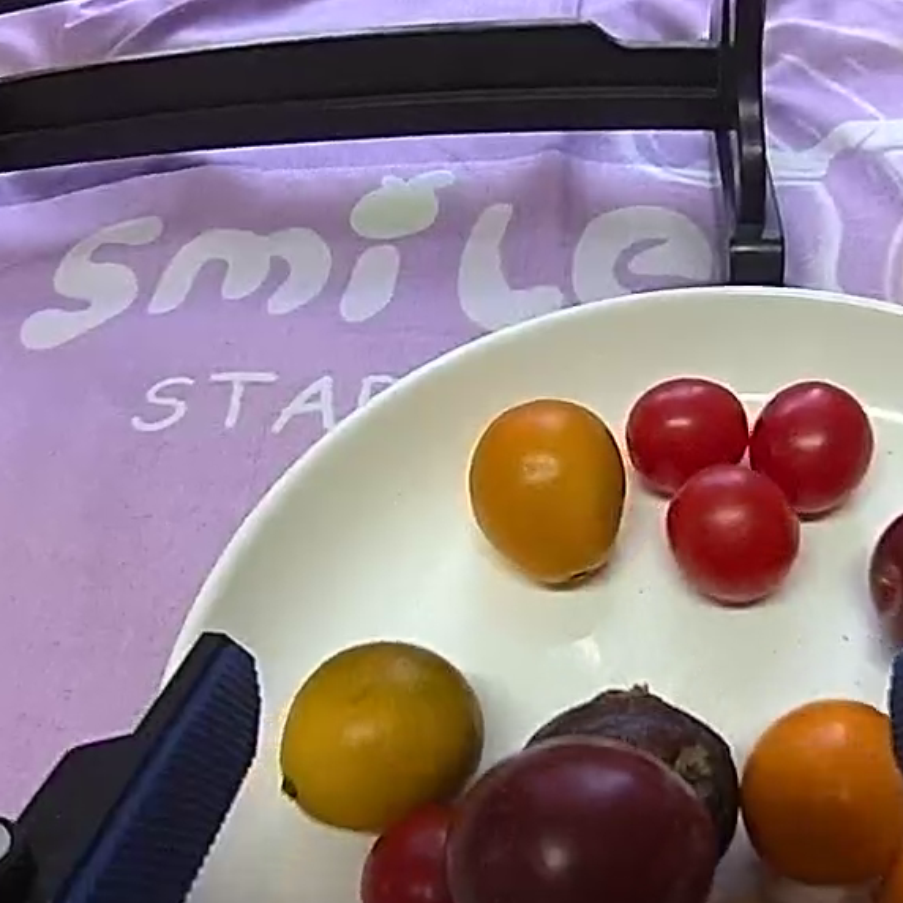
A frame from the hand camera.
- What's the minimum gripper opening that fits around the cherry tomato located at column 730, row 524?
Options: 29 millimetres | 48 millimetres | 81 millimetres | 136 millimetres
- 29 millimetres
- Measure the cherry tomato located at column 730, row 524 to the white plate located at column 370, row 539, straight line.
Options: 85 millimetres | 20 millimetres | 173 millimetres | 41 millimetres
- 85 millimetres
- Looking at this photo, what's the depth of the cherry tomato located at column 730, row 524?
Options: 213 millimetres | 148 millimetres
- 213 millimetres
